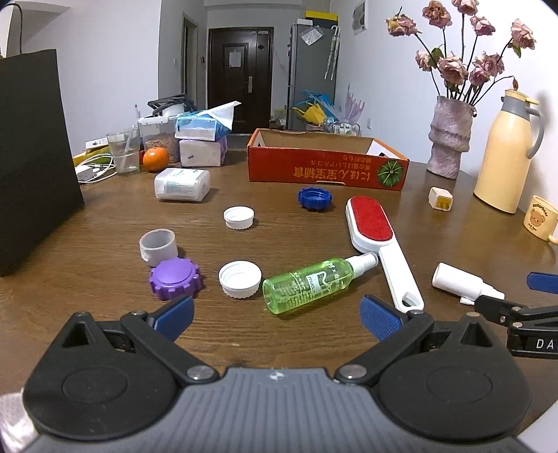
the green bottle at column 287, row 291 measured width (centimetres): 3.1
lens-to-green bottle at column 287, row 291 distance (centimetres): 21.8
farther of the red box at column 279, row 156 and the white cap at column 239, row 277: red box
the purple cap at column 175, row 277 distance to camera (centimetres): 23.7
